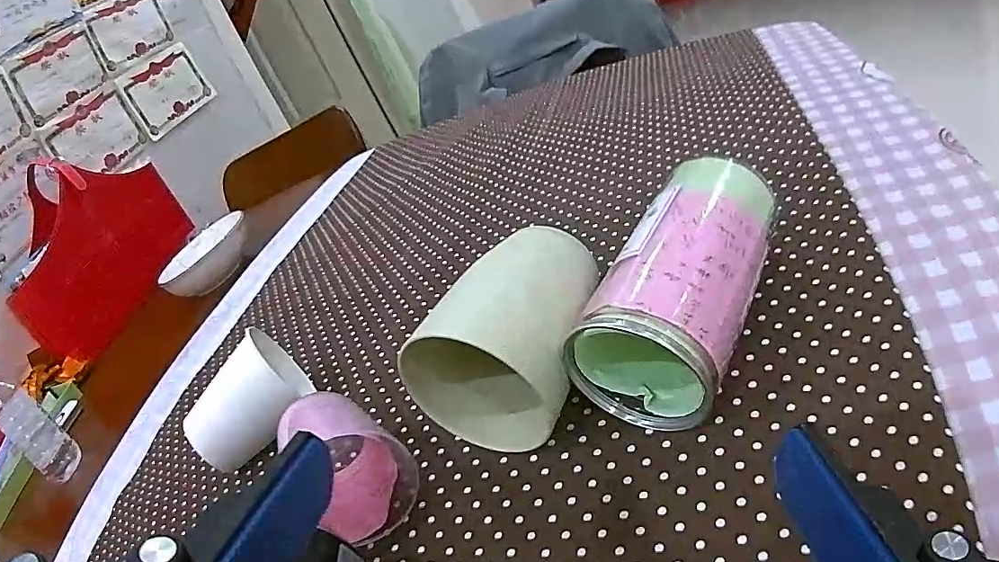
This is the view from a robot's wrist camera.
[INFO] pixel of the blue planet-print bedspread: no blue planet-print bedspread in this image
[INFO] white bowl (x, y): (206, 257)
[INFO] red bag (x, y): (93, 253)
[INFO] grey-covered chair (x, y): (543, 37)
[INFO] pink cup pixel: (363, 468)
